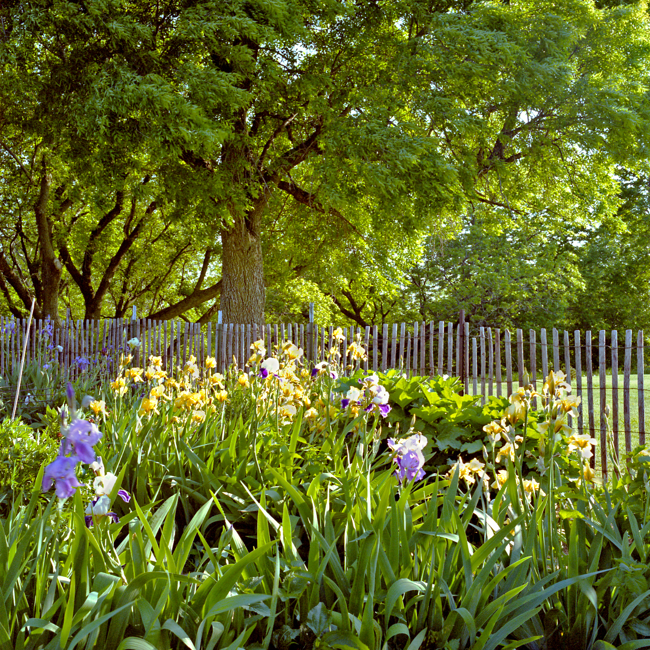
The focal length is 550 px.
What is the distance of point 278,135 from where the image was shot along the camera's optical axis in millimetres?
11242

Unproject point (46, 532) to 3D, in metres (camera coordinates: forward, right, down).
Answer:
(1.51, -0.77, 0.57)

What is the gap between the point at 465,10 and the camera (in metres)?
10.5

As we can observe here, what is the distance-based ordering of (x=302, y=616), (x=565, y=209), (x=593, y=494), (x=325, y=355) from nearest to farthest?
(x=302, y=616), (x=593, y=494), (x=325, y=355), (x=565, y=209)

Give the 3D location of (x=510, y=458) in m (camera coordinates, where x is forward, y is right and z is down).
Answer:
(1.81, 0.61, 0.44)

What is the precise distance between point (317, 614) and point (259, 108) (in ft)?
33.7

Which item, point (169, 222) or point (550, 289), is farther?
point (550, 289)

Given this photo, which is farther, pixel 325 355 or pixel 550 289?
pixel 550 289

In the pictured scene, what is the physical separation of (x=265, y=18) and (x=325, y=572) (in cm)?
894

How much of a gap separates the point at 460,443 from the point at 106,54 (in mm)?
8842

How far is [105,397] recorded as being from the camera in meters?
3.72

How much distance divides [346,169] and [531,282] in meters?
13.8

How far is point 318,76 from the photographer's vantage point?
9.77 m

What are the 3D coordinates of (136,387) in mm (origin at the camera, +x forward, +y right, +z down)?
(5043, -1736, 573)

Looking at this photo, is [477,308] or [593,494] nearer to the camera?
[593,494]

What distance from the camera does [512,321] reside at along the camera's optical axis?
75.7ft

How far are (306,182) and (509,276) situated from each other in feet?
34.7

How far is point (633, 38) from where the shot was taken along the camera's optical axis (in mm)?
11547

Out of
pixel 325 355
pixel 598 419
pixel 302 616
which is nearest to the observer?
pixel 302 616

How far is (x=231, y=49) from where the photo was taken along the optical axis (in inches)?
329

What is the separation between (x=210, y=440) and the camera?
266cm

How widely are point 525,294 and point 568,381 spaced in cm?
1527

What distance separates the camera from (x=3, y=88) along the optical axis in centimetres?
992
